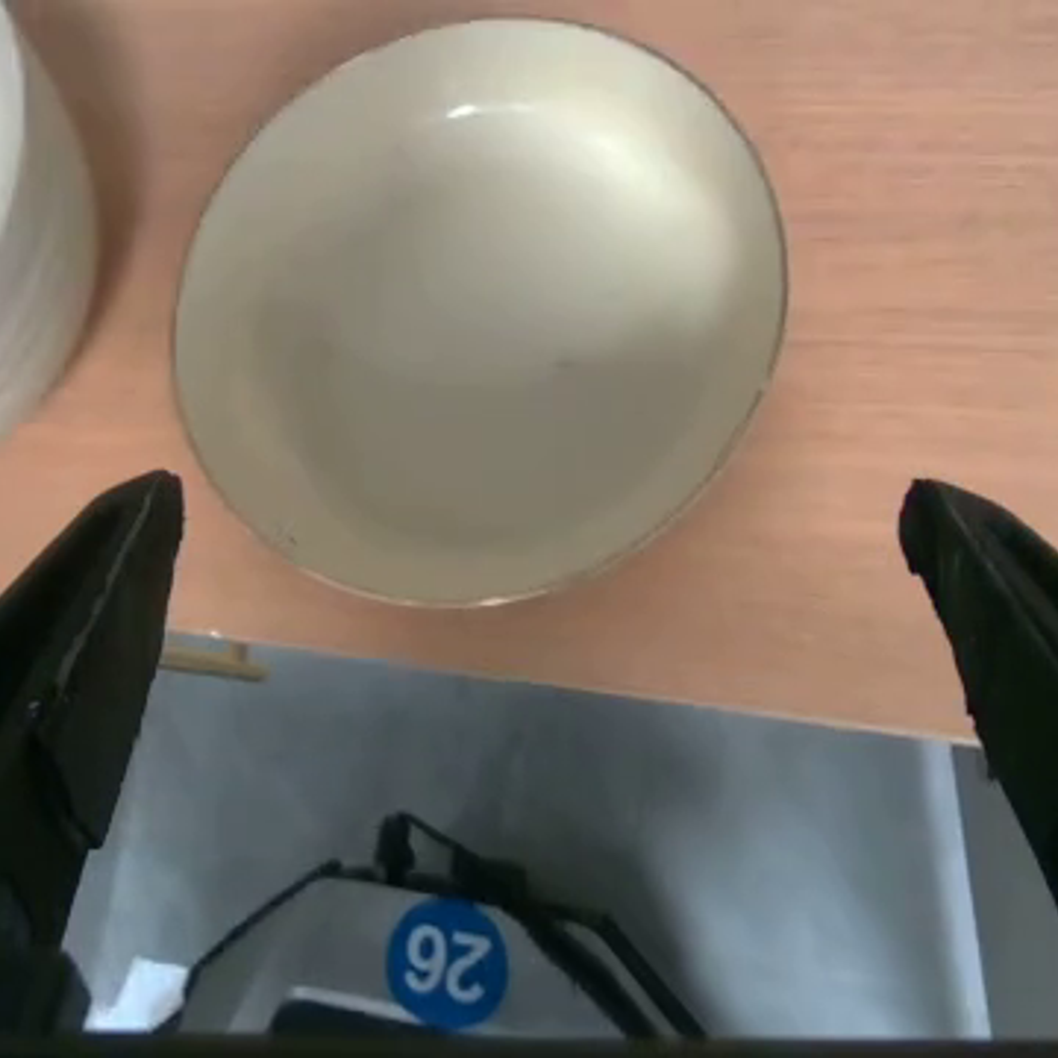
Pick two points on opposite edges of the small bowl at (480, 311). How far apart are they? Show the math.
Physical span ≈ 13.8 cm
Opposite edges: (223, 183), (736, 439)
Apparent span = sqrt((736 - 223)^2 + (439 - 183)^2) = 573 px
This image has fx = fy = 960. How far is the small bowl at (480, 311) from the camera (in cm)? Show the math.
Distance from the camera = focal length * physical span / apparent span = 960 * 13.8 / 573 = 23.1 cm
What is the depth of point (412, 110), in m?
0.237
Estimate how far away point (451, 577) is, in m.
0.219
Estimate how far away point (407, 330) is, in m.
0.244
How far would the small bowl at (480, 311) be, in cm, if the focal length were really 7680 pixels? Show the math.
Distance from the camera = focal length * physical span / apparent span = 7680 * 13.8 / 573 = 185.0 cm
